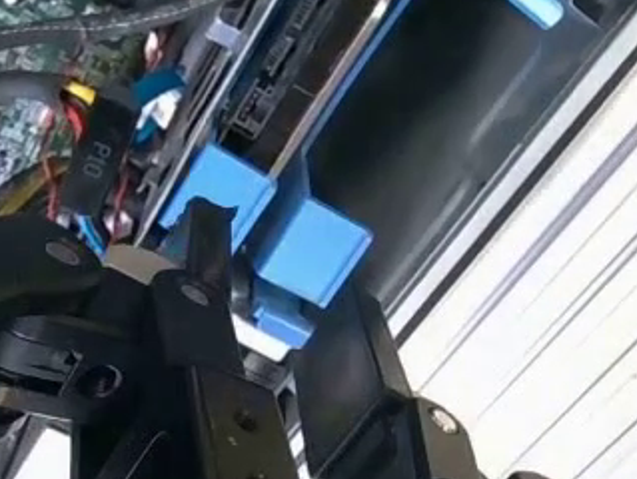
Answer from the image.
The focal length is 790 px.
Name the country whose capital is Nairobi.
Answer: Nairobi is the capital of Kenya.
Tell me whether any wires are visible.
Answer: Yes, at the upper left.
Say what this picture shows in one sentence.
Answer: It shows a black gripper with its jaws near blue plastic parts inside an opened piece of electronic equipment.
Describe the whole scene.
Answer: A black gripper reaches in from the bottom of the view toward bright blue plastic pieces inside what looks like an opened electronic device. Wires and a green circuit board are at the upper left, next to a dark bay. A pale surface with thin dark lines runs along the right side.
Say the depth of the point seen at (294,60). Measure in mm. Reply in plain English.
Answer: Approximately 199 mm.
